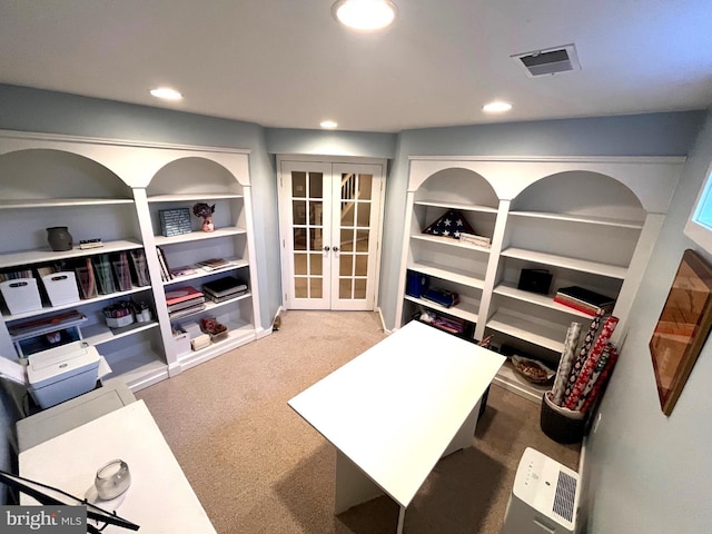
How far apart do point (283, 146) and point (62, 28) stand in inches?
87.8

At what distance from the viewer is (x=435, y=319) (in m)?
3.16

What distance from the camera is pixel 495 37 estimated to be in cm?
88

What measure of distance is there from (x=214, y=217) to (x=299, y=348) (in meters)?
1.69

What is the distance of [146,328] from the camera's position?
250cm

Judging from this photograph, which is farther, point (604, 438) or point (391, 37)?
point (604, 438)

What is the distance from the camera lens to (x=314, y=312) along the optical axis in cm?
402

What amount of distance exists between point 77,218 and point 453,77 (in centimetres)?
276

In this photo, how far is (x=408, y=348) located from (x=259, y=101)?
1.94 metres

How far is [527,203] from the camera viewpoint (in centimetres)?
257

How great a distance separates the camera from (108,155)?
2.00 m

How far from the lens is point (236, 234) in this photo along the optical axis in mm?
3008

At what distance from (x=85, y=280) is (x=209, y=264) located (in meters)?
0.99

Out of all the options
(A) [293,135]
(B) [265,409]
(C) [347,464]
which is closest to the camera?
(C) [347,464]

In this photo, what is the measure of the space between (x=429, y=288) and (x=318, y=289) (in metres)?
1.56

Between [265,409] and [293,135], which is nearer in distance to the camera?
[265,409]

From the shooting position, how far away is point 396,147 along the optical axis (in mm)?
3117

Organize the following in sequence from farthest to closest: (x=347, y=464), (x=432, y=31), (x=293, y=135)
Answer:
(x=293, y=135), (x=347, y=464), (x=432, y=31)

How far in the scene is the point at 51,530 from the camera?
0.80 meters

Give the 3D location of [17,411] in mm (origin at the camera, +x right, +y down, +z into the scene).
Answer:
(-2005, 853, 1689)

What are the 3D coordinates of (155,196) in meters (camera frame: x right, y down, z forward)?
(-1.77, -0.62, 2.52)

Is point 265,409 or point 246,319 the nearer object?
point 265,409

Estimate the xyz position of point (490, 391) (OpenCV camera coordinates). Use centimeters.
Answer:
(125, 115, 266)
